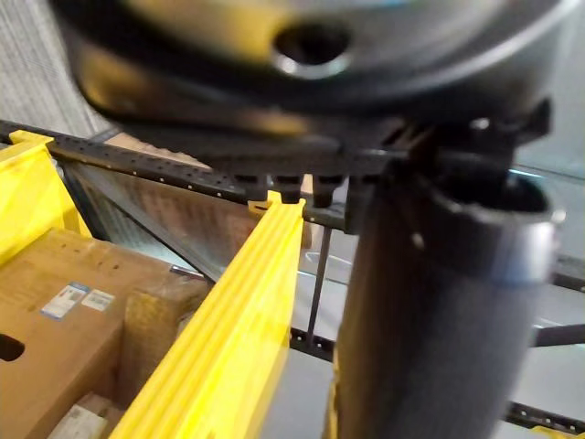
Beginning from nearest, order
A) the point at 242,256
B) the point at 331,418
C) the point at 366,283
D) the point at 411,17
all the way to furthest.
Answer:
1. the point at 411,17
2. the point at 366,283
3. the point at 331,418
4. the point at 242,256

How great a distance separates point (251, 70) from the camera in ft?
0.140

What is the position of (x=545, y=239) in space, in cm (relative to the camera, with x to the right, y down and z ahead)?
(3.6, 0.0, 4.0)

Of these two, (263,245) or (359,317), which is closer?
(359,317)

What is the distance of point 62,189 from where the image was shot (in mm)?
602

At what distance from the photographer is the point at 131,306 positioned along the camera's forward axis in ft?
1.389

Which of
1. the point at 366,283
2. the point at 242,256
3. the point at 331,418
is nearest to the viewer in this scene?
the point at 366,283

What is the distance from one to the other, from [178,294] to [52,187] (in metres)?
0.421

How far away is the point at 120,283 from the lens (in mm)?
518

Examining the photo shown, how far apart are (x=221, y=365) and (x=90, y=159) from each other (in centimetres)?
53.0

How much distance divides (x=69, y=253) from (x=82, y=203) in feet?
0.588

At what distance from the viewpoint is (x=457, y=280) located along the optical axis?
4.5 cm

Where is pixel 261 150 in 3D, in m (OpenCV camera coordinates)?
(-0.009, -0.017, 0.055)

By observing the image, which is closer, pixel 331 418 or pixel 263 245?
pixel 331 418

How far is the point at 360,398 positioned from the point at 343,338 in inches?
0.57

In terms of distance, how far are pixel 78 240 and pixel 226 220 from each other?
33.7 cm

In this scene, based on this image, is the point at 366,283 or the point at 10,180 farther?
the point at 10,180

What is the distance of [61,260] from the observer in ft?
1.794

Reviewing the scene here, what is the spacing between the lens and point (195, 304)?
429 millimetres

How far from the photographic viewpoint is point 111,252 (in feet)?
1.859

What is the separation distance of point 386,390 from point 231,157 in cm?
5.9

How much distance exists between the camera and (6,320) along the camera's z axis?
17.90 inches

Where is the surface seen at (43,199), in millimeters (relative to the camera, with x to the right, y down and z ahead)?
(-549, -76, 566)
